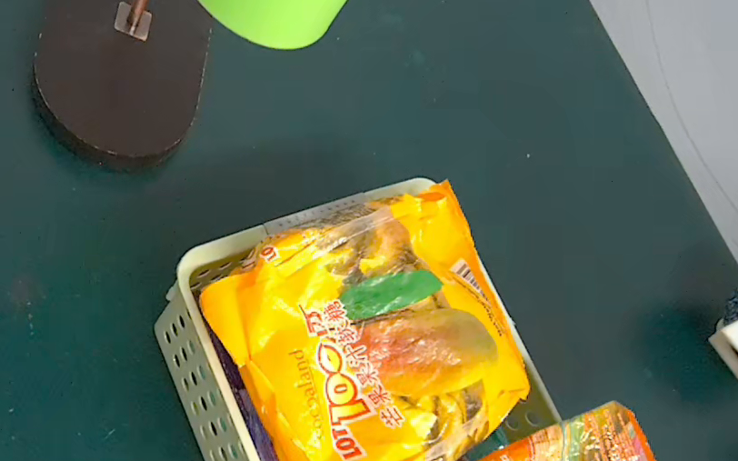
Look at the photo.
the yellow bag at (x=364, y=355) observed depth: 0.32 m
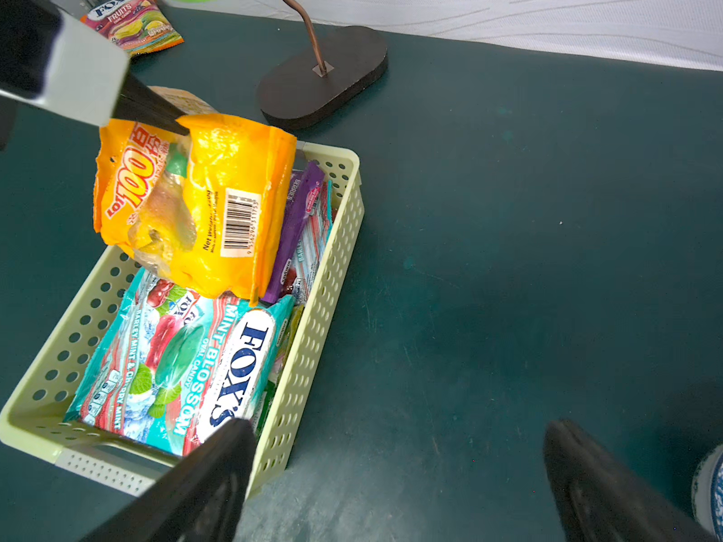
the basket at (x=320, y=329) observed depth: 0.31 m
